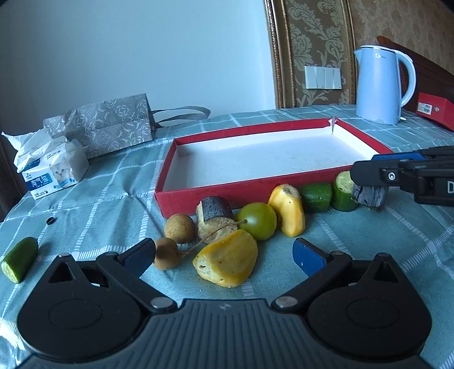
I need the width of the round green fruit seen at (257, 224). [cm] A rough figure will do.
4 centimetres, roughly.
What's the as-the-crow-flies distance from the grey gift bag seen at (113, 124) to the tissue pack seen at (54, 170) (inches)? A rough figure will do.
It comes to 7 inches.
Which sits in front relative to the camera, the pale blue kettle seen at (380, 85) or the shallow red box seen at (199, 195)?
The shallow red box sits closer.
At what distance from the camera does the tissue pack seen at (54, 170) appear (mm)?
The camera is 307 millimetres from the tissue pack seen at (54, 170).
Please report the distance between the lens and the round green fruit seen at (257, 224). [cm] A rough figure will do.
I'd say 17 centimetres.
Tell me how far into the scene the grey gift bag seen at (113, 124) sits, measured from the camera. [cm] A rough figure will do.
44 centimetres, roughly.
